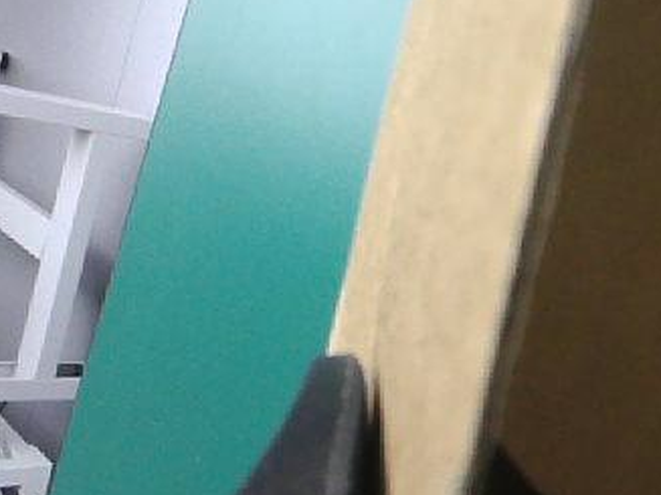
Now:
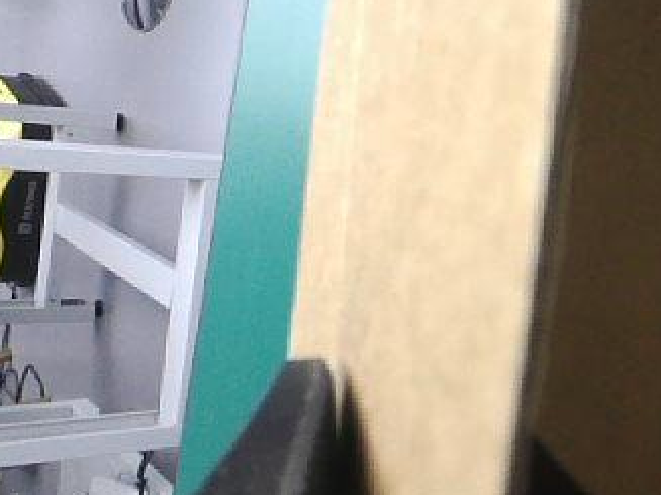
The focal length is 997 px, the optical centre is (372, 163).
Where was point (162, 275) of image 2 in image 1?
[35, 224]
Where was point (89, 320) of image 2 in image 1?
out of view
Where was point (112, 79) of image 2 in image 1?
[0, 16]
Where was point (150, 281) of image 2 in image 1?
[21, 229]
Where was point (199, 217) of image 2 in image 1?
[82, 169]
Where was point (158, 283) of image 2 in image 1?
[30, 232]
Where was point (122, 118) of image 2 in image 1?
[7, 57]
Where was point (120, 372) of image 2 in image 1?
out of view
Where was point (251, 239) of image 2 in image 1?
[183, 202]
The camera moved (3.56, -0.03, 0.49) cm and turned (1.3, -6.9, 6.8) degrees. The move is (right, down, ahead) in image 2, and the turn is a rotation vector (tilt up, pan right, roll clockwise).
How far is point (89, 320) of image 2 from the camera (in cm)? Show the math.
In image 1: out of view, so can't triangulate
Depth ≈ 349.3 cm
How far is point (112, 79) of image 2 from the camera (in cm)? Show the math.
In image 1: (0, 16)
Lens distortion: small
Corrected for the turn = (0, 16) rotated by (-1.3, 6.9, -6.8) degrees = (119, 80)
Disparity in x = 119 - 112 = 7 px, too small to triangulate
Depth ≈ 347.2 cm
